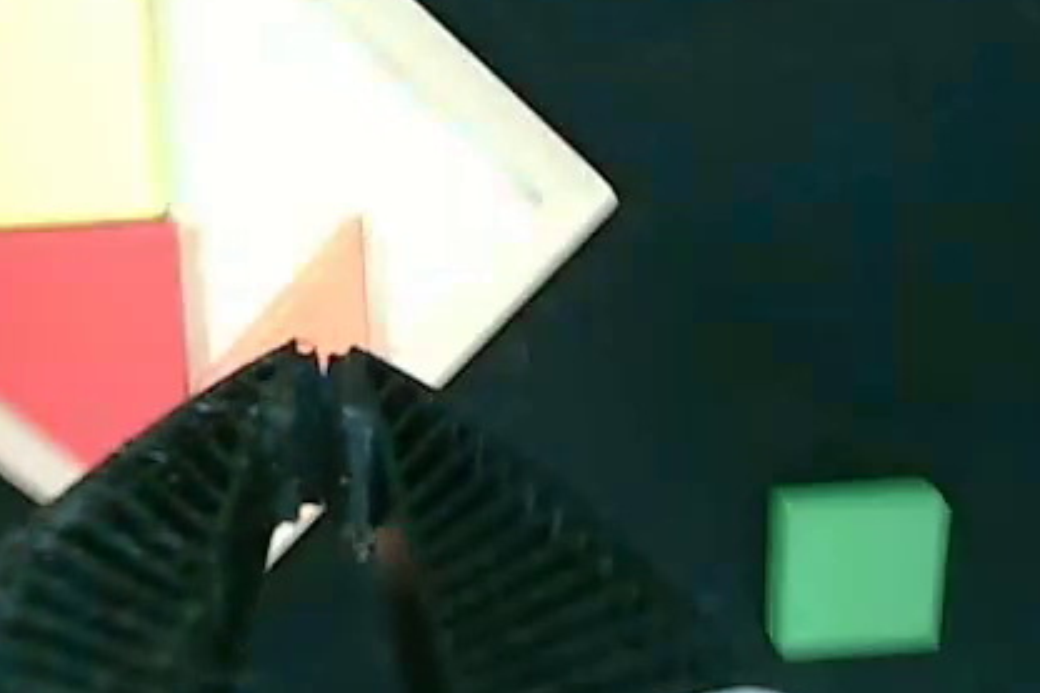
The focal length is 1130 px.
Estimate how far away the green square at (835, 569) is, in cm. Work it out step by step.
Physical size ~ 3.8 cm
Endpoints: (766, 569), (946, 569)
Size in the image = 946 - 766 = 180 px
Depth = focal length * physical size / size in the image = 1130 * 3.8 / 180 = 23.9 cm
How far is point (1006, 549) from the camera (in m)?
0.26
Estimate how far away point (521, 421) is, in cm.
23.9
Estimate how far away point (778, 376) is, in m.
0.24
